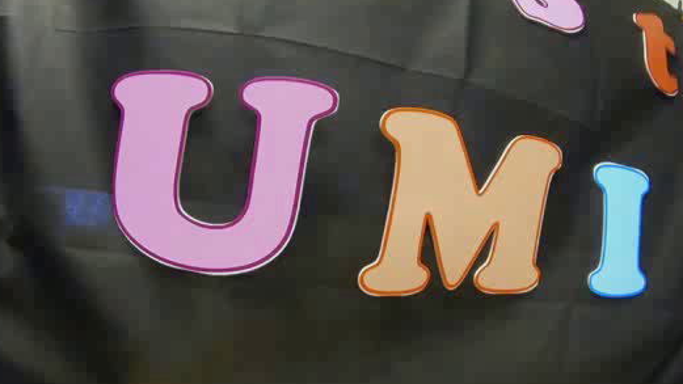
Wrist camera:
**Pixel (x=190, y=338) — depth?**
46.3 cm

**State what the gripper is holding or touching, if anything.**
No gripper is visible in the photo, and nothing is seen being held.

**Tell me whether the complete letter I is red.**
No, the letter I is light blue.

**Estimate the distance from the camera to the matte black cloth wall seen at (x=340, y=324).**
47.9 cm

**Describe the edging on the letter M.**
Darker orange outline with a thin white border

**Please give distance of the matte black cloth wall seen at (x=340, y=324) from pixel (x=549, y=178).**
34.0 cm

